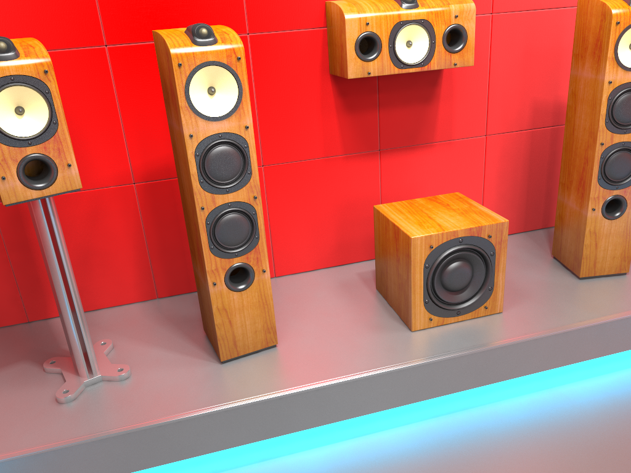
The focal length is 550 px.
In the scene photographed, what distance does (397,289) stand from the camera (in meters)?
1.98

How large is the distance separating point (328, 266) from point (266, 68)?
2.91 feet

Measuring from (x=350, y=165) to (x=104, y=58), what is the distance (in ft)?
3.33

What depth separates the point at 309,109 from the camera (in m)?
2.16

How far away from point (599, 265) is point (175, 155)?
166 cm

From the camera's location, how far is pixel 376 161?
7.60 feet

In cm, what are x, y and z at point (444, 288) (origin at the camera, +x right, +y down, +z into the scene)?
(45, 18, 190)

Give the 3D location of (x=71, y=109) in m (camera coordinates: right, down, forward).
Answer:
(-0.87, -0.45, 1.94)

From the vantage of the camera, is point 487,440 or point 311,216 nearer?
point 487,440

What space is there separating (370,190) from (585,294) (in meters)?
0.93

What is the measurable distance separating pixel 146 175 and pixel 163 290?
0.49m

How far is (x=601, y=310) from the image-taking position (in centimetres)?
195

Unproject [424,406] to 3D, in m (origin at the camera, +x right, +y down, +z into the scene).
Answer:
(0.38, 0.60, 1.92)

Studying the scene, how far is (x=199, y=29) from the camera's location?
1466mm

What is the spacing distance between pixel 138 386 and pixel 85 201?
2.48 ft

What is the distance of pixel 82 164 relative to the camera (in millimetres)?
2014

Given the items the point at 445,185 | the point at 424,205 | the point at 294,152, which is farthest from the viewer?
the point at 445,185

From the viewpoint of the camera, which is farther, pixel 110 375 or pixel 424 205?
pixel 424 205

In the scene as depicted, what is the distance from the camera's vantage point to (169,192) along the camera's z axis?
7.00 feet

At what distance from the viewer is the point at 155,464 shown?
161 centimetres

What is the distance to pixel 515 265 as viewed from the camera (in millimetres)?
2334

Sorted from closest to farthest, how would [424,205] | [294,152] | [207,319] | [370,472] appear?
[370,472] < [207,319] < [424,205] < [294,152]
